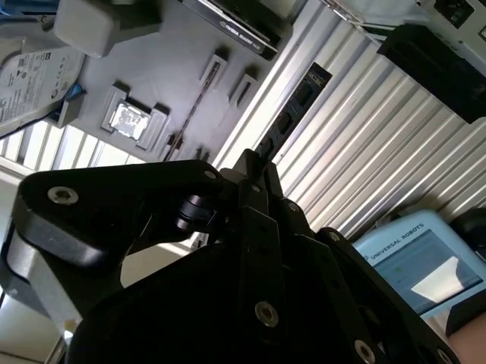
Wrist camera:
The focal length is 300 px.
### Guess how far the ram is from the lens. [centimetres] Reply in plain English.
14.1 centimeters, roughly.

### How long is the ram physically, in centimetres? Reply in plain English.
Probably 5.0 centimeters.

